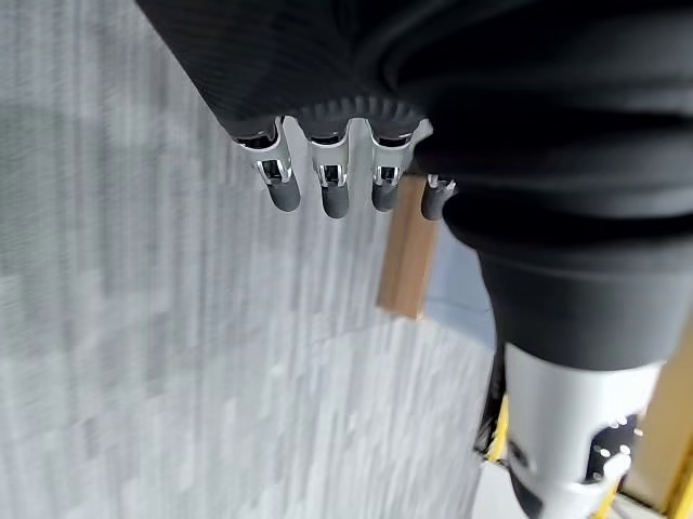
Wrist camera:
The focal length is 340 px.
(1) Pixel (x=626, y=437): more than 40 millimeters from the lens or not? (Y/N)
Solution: Y
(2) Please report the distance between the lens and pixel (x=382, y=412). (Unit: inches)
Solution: 49.3
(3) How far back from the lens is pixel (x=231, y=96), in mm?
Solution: 87
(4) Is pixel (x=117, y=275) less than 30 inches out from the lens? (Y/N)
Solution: Y
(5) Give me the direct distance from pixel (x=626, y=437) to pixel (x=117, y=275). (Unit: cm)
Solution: 61.4
